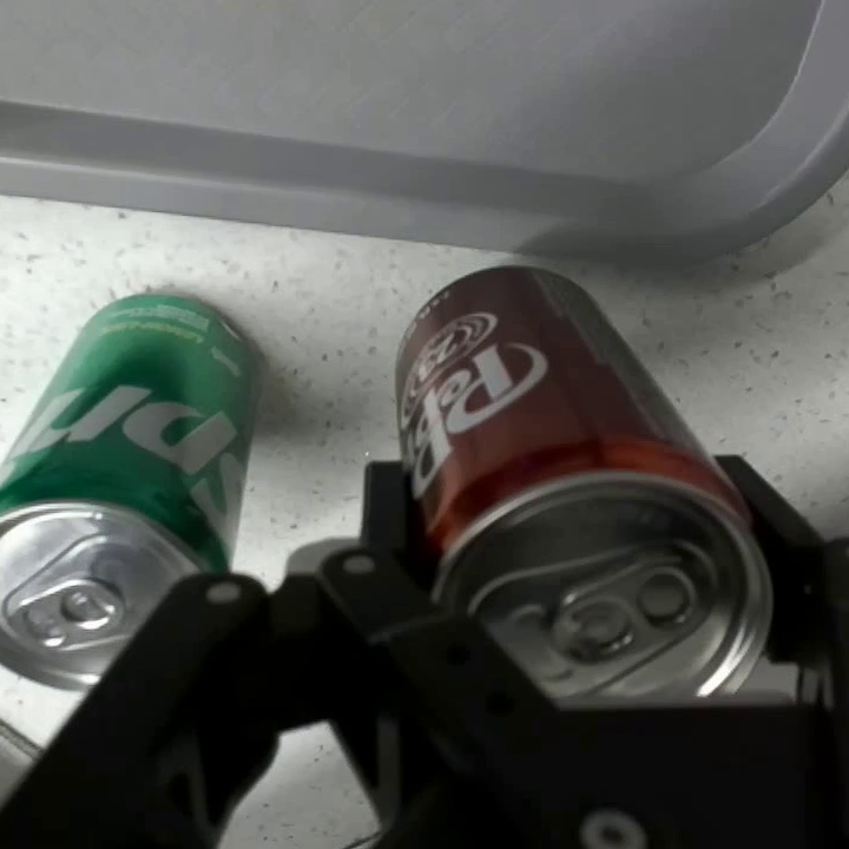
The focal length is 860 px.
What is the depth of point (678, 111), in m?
0.239
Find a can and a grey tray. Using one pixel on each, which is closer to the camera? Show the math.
Can: pixel (104, 517), depth ≈ 17.1 cm
Grey tray: pixel (513, 125), depth ≈ 23.8 cm
Compare the depths: 17.1 < 23.8
Answer: can
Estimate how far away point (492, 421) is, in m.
0.148
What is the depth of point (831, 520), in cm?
32.0
